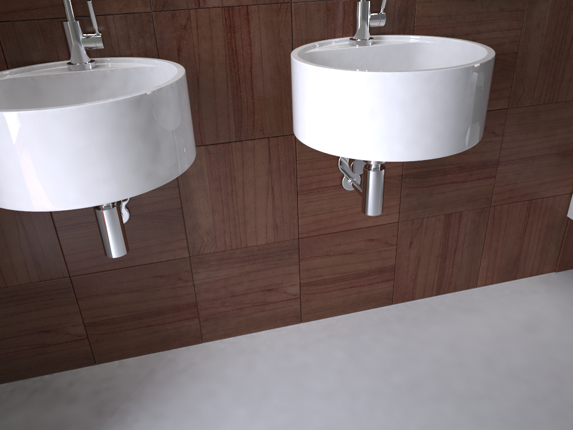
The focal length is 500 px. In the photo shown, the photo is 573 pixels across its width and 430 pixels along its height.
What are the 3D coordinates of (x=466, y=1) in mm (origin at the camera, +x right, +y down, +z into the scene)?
(454, -537, 1249)

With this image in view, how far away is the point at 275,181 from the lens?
4.40 ft

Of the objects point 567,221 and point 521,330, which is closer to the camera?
point 521,330

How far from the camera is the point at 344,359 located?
145cm

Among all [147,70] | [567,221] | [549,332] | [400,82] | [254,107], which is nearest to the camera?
[400,82]

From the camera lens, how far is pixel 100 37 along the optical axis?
40.2 inches

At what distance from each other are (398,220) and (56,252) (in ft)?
3.16

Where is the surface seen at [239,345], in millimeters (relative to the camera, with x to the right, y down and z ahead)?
(-145, 398, 1520)

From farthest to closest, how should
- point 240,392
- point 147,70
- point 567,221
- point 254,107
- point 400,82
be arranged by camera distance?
point 567,221
point 240,392
point 254,107
point 147,70
point 400,82

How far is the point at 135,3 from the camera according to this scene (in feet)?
3.50

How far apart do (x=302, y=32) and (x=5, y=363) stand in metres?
1.20

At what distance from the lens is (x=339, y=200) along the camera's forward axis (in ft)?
4.67

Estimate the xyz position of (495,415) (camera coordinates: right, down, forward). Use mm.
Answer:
(530, 509, 1259)

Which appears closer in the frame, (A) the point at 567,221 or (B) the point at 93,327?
(B) the point at 93,327

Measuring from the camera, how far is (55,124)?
2.44 feet

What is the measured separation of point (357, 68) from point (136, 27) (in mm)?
506

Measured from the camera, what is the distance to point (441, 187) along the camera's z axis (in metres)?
1.49

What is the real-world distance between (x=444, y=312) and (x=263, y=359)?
0.61 meters

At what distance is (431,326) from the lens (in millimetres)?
1563

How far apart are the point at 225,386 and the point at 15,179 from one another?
2.75 feet

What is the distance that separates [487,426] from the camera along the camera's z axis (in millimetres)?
1233

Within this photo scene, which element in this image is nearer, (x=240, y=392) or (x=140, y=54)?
(x=140, y=54)

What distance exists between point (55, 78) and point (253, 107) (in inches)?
17.7
